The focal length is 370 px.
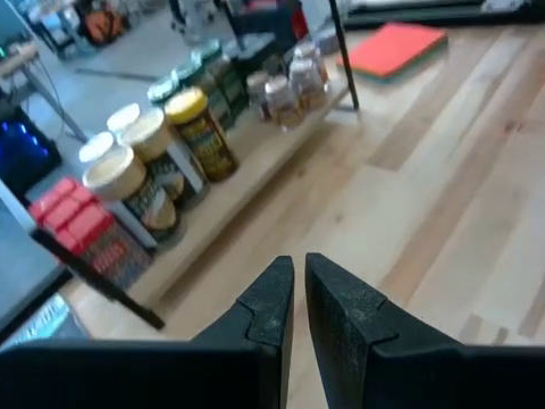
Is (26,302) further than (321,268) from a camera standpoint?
Yes

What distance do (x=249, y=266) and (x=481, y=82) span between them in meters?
0.39

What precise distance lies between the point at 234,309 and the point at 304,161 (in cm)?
44.7

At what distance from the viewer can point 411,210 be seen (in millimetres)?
390

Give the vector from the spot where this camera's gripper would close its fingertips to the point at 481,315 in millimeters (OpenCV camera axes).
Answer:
(161, 68, 186)

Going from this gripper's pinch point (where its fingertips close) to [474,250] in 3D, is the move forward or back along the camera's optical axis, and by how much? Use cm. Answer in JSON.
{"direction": "forward", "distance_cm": 22.6}

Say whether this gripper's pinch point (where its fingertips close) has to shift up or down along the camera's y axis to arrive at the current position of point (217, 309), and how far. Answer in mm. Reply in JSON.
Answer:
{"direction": "down", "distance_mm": 92}

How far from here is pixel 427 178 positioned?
1.347ft

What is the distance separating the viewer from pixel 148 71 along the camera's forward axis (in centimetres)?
359.2

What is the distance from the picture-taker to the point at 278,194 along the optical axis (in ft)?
1.57

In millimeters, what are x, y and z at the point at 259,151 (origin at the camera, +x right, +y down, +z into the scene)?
(-18, -69, 484)

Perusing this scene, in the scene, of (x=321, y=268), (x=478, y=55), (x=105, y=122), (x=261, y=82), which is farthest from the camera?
(x=105, y=122)

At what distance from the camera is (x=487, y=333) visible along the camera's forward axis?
0.937 feet

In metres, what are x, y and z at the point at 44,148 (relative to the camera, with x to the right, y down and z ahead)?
(-1.811, -0.447, 2.846)

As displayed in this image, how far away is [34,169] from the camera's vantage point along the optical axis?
281.2 cm

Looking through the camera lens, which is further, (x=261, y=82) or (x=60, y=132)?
(x=60, y=132)

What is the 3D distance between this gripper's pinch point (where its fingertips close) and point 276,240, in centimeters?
31.9

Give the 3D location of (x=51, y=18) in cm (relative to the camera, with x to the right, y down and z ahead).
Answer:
(-279.7, -235.1, 453.2)

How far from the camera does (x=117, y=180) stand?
34.6cm

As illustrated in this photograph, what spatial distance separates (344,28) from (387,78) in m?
0.22

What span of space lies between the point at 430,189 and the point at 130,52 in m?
4.61

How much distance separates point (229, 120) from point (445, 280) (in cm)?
35.3

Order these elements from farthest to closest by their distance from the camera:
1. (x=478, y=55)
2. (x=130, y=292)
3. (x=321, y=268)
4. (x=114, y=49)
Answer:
(x=114, y=49), (x=478, y=55), (x=130, y=292), (x=321, y=268)

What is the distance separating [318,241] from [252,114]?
0.24m

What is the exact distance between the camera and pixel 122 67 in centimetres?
398.0

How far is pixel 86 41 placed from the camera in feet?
15.57

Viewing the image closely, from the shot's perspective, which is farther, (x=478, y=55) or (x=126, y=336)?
(x=478, y=55)
